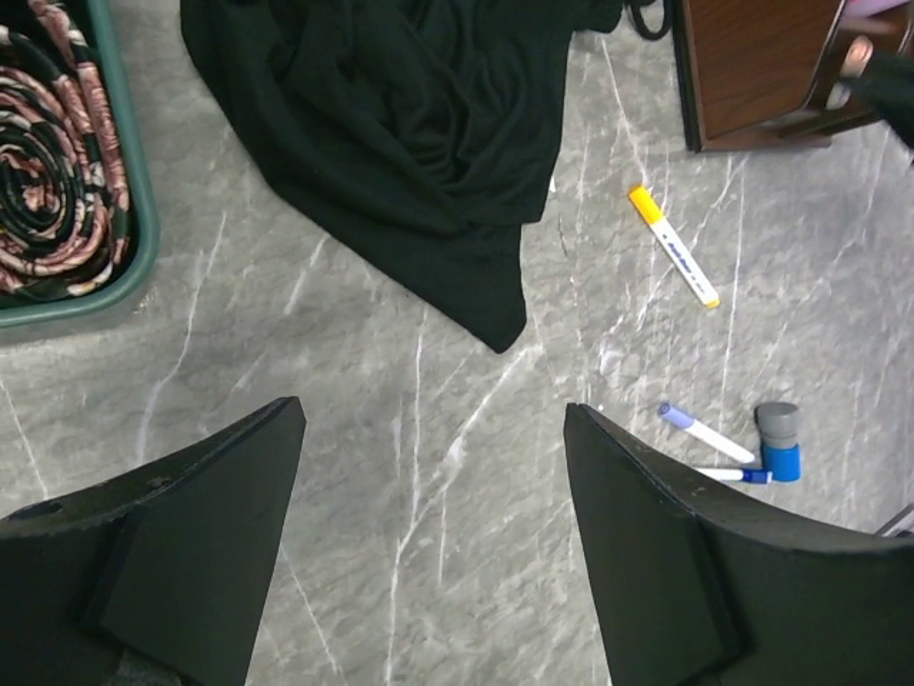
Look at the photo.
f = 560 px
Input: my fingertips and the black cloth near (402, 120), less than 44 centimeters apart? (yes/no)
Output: yes
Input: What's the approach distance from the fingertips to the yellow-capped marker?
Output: 25.1 centimeters
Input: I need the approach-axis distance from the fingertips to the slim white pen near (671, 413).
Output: 15.4 centimeters
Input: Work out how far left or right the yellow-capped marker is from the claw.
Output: right 17.1 centimeters
